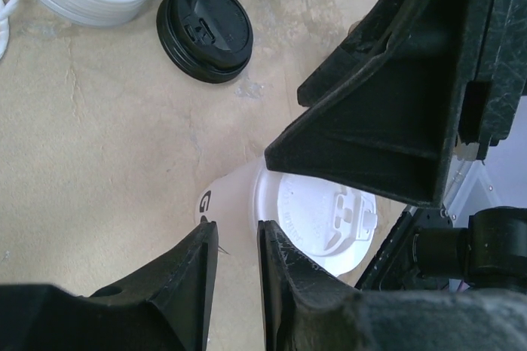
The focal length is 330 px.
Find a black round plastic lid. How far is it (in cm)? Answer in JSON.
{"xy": [205, 34], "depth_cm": 27.8}
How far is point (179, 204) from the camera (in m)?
0.263
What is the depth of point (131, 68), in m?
0.257
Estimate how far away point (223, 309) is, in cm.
27.1
